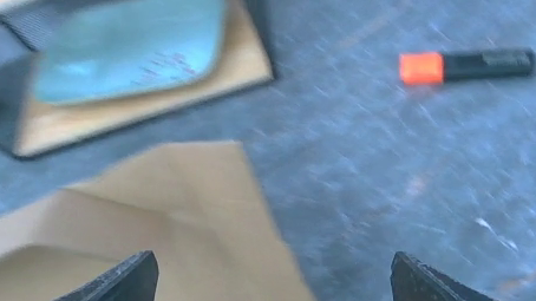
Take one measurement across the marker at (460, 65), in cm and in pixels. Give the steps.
Physical size ≈ 10.5 cm
Opposite edges: (400, 69), (534, 62)
Apparent size = √((534 - 400)² + (69 - 62)²) = 134 px
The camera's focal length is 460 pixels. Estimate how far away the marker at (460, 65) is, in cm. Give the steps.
Depth = focal length · physical size / apparent size = 460 · 10.5 / 134 = 36.0 cm
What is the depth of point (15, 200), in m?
0.478
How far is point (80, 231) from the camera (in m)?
0.226
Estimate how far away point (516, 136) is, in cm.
35.7
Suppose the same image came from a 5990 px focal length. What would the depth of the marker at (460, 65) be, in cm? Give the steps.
Depth = focal length · physical size / apparent size = 5990 · 10.5 / 134 = 469.4 cm
